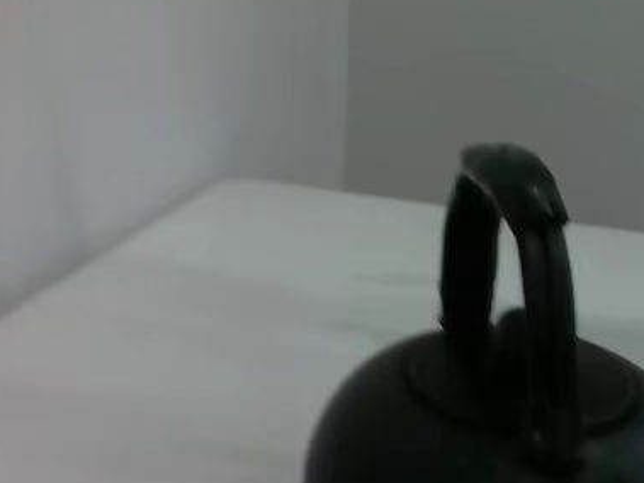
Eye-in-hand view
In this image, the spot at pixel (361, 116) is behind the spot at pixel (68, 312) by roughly 41 cm.
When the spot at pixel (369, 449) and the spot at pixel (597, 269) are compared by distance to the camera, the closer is the spot at pixel (369, 449).
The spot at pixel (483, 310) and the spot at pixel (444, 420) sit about 5 cm from each other.
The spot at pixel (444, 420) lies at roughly 30 cm from the camera.
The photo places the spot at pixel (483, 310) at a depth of 34 cm.
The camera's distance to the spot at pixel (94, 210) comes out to 64 cm.
